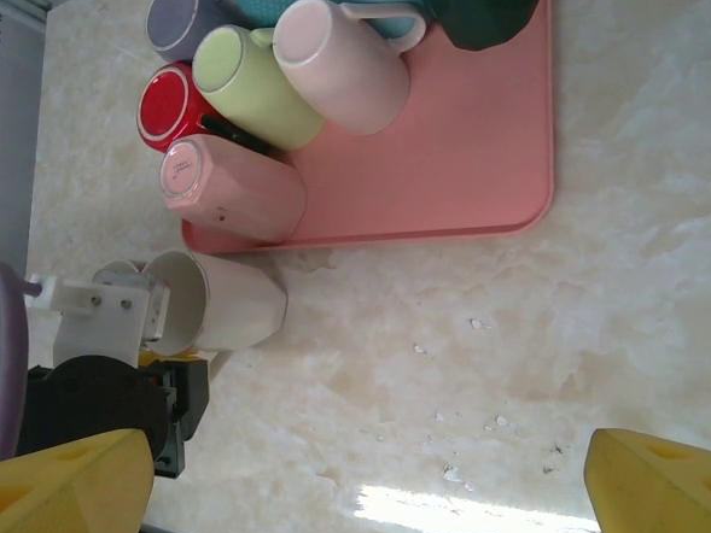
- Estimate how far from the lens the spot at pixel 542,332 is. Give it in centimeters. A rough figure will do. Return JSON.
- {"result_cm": 34}
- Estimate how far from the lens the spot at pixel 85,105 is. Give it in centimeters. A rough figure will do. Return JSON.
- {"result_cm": 67}
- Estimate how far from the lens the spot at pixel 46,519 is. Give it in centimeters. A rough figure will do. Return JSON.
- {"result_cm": 7}
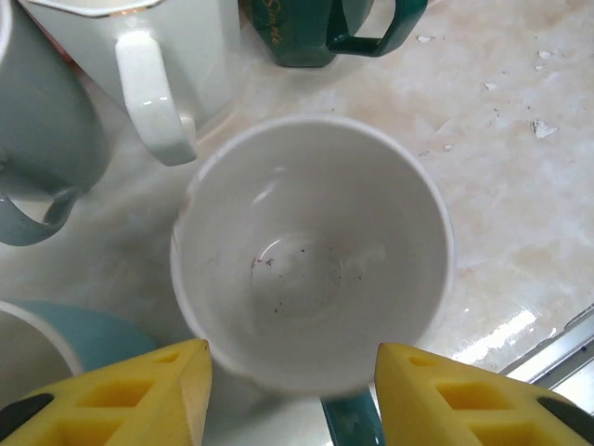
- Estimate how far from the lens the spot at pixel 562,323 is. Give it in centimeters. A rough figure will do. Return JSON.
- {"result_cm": 20}
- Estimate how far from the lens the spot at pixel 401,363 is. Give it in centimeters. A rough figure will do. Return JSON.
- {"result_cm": 8}
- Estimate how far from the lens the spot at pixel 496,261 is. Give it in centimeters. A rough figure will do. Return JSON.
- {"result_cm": 21}
